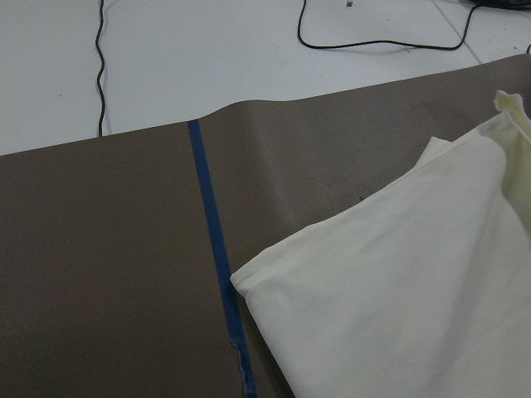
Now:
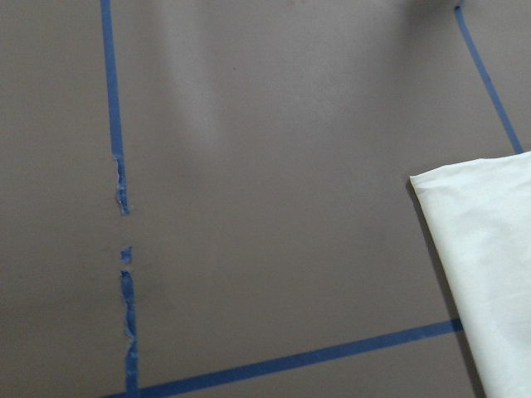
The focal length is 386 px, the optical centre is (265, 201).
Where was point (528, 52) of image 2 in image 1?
out of view
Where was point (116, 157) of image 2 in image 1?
[236, 342]
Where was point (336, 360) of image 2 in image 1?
out of view
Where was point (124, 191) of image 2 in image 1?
[252, 393]
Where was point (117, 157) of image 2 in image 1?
[237, 343]
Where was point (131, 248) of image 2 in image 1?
out of view
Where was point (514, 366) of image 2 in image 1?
out of view
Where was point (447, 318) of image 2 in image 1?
out of view
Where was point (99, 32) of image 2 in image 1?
[193, 170]
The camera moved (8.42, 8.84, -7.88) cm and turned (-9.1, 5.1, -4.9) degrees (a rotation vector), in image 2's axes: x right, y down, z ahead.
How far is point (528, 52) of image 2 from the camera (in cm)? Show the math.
Same point in image 1: out of view, so can't triangulate
Depth by eye: about 45.3 cm
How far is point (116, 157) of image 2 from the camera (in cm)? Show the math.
Same point in image 1: (236, 342)
Lens distortion: small
Without the rotation = (236, 342) rotated by (9.1, -5.1, 4.9) degrees = (194, 273)
Parallax in y = 273 - 157 = 116 px
Pixels from centre = 273 - 201 = 72 px
Depth = (focal length * move down - pixels from centre * move ahead) / parallax = (386 * 8.84 - 72 * (-7.88)) / 116 = (3412.24 - (-567.36)) / 116 = 3979.6 / 116 = 34.3 cm
